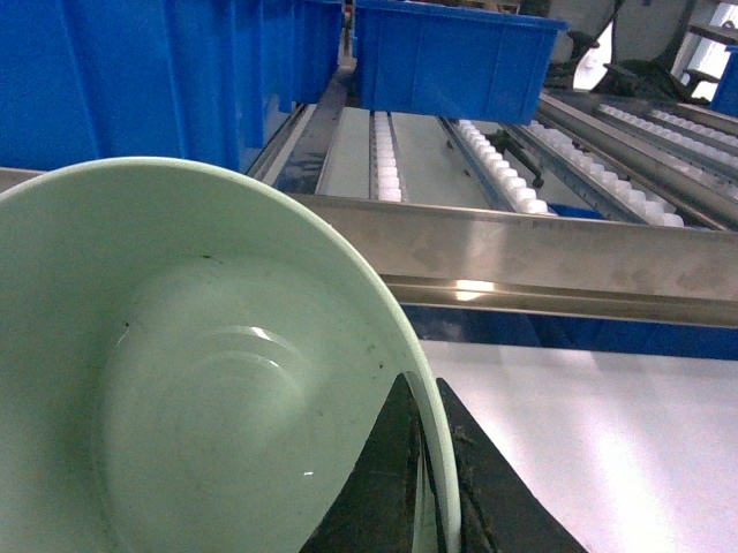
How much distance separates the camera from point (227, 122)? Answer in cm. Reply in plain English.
From the viewpoint of this photo, point (227, 122) is 35.7 centimeters away.

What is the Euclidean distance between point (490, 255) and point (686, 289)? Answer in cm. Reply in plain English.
As the crow flies, point (490, 255) to point (686, 289) is 19.8 centimeters.

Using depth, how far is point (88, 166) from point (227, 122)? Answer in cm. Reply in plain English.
The estimated distance from point (227, 122) to point (88, 166) is 30.9 centimeters.

